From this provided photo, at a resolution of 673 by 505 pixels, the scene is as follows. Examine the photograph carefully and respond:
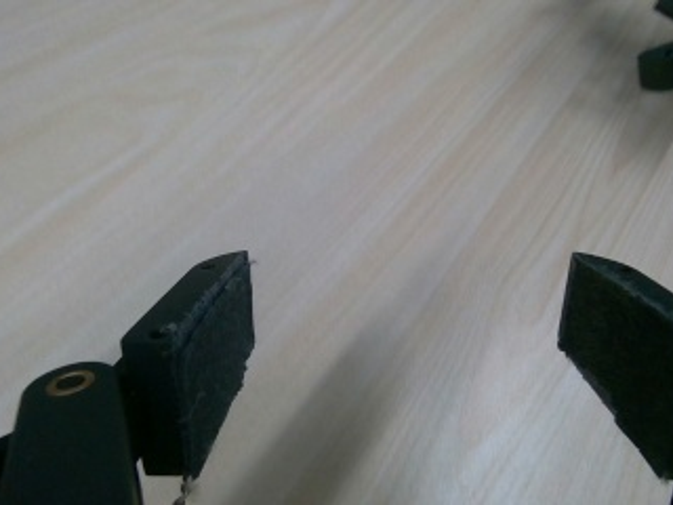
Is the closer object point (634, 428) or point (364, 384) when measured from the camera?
point (634, 428)

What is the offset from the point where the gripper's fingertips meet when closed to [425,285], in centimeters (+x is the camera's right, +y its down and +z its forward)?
(1.6, 0.5, 5.7)

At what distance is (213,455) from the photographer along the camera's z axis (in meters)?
0.134

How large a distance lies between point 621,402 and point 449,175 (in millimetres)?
134

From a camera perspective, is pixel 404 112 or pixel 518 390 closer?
pixel 518 390

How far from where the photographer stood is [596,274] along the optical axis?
85 mm

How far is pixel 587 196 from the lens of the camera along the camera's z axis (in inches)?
8.05

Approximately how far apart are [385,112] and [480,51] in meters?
0.079

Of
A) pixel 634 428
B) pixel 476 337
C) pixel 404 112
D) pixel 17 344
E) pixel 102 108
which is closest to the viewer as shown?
pixel 634 428

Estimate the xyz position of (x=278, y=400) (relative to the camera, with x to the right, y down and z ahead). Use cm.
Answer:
(-1.8, 4.6, 14.3)

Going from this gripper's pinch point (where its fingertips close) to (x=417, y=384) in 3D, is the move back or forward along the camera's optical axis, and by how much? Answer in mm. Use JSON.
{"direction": "forward", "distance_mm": 39}

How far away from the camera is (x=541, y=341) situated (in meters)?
0.166

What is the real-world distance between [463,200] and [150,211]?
123mm

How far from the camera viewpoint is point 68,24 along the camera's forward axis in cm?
20.3

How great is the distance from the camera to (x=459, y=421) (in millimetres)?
148

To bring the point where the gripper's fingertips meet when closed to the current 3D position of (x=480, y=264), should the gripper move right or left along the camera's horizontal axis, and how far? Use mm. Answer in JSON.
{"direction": "right", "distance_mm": 40}

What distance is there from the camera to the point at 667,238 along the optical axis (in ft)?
0.656

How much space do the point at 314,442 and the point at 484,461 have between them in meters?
0.055

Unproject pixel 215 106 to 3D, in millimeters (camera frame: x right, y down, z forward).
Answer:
(-50, -61, 195)

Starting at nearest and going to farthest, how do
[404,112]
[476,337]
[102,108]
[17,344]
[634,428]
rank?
[634,428]
[17,344]
[476,337]
[102,108]
[404,112]

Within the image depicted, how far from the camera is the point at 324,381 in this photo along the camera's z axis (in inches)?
5.81

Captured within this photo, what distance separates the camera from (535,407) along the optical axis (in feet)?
0.504

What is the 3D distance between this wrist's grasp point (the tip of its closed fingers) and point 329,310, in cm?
5.2

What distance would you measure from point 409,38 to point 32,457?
0.240 metres

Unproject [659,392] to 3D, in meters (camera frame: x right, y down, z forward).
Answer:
(0.051, 0.022, 0.069)

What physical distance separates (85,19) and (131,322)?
14.3 centimetres

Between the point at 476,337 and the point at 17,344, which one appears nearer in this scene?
the point at 17,344
